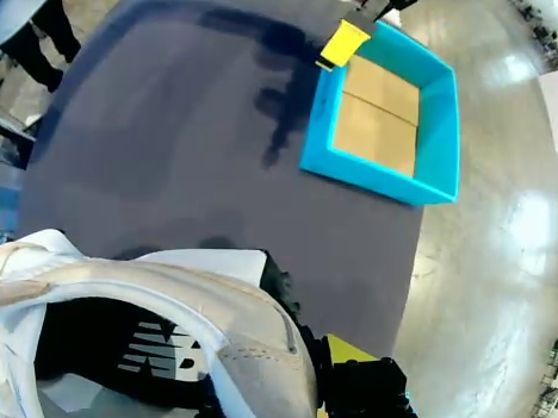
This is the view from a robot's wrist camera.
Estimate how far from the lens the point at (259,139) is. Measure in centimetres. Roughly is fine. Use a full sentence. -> The range from the camera to the point at (259,139) is 48 centimetres.
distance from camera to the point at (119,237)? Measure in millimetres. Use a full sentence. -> From where the picture was taken, the point at (119,237) is about 409 millimetres away.
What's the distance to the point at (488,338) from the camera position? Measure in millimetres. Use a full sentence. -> Along the camera's viewing axis, the point at (488,338) is 1668 millimetres out.
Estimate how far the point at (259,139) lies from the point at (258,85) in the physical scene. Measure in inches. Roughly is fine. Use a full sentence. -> A string stretched from the point at (258,85) to the point at (259,139) would measure 5 inches.
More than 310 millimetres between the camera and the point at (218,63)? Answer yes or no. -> Yes
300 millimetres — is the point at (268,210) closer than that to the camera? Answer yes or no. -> No
